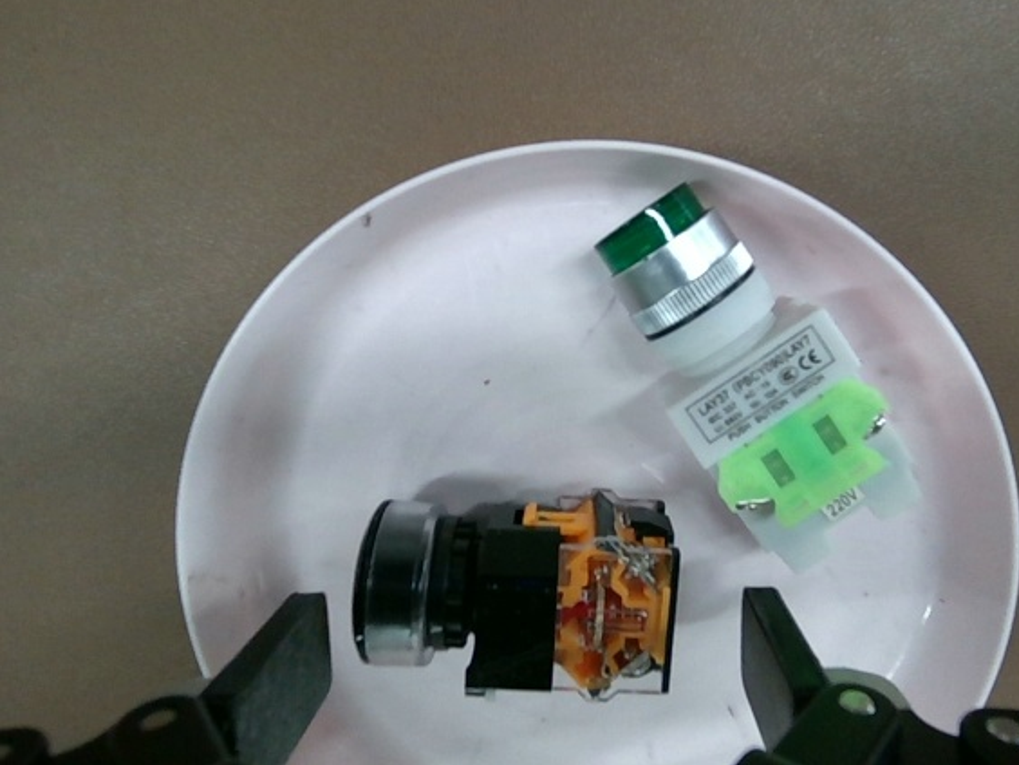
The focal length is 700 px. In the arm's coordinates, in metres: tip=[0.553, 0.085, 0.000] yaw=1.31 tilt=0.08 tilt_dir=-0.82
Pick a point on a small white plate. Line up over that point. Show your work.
Small white plate: at (452, 317)
Where the gripper would land: (539, 605)
Offset right in the picture ≈ -0.020 m
Offset up in the picture ≈ 0.067 m
Picture right, in the arm's axes = (cos(yaw), sin(yaw)) = (cos(1.31), sin(1.31)) = (0.258, 0.966)
Picture up, in the arm's axes = (-sin(yaw), cos(yaw)) = (-0.966, 0.258)
Move = offset right × picture right + offset up × picture up = -0.020 × (0.258, 0.966) + 0.067 × (-0.966, 0.258) = (-0.070, -0.002) m
New position = tip + move = (0.553, 0.085) + (-0.070, -0.002) = (0.483, 0.083) m
Length of the move = √((-0.070)² + (-0.002)²) = 0.070 m
Already lined up (within 0.02 m)? 0.070 ≥ 0.02, so no
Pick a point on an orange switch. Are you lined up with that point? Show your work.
Orange switch: at (542, 595)
Where the gripper would land: (539, 605)
Offset right in the picture ≈ 0.003 m
Offset up in the picture ≈ 0.013 m
Picture right, in the arm's axes = (cos(yaw), sin(yaw)) = (cos(1.31), sin(1.31)) = (0.258, 0.966)
Picture up, in the arm's axes = (-sin(yaw), cos(yaw)) = (-0.966, 0.258)
Move = offset right × picture right + offset up × picture up = 0.003 × (0.258, 0.966) + 0.013 × (-0.966, 0.258) = (-0.012, 0.006) m
New position = tip + move = (0.553, 0.085) + (-0.012, 0.006) = (0.541, 0.091) m
Length of the move = √((-0.012)² + 0.006²) = 0.013 m
Lined up (within 0.02 m)? 0.013 < 0.02, so yes
